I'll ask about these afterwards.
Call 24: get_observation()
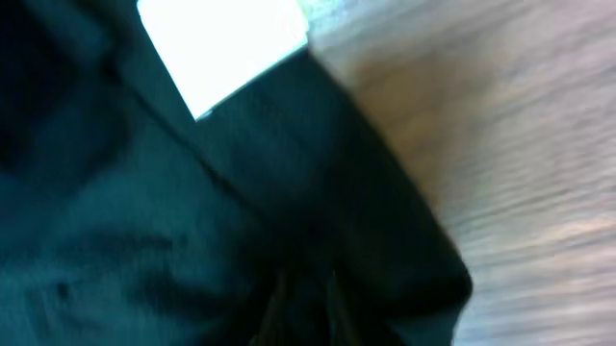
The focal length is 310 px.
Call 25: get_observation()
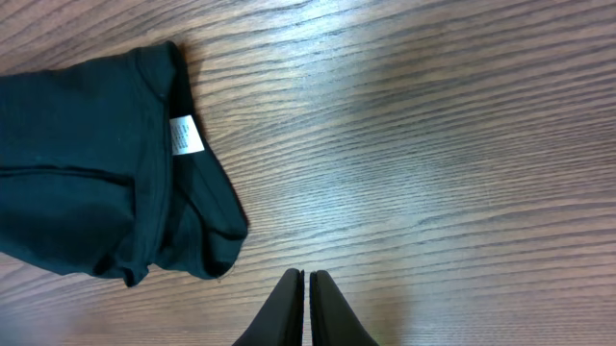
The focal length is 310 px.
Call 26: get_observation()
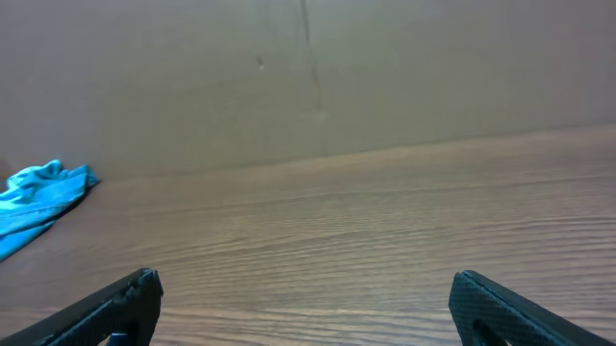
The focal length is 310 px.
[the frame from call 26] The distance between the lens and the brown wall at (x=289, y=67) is 23 inches.
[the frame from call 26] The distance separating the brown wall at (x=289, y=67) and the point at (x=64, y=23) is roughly 18 inches.
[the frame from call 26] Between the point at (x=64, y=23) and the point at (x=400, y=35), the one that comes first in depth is the point at (x=400, y=35).
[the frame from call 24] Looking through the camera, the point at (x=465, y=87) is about 3 inches away.
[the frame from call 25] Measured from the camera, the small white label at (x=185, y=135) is 8 inches away.
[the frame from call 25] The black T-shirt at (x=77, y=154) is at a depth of 9 inches.
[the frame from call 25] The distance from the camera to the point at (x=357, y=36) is 7 inches.
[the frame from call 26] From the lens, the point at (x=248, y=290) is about 14 inches away.
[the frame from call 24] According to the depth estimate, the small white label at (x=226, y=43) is 3 inches from the camera.
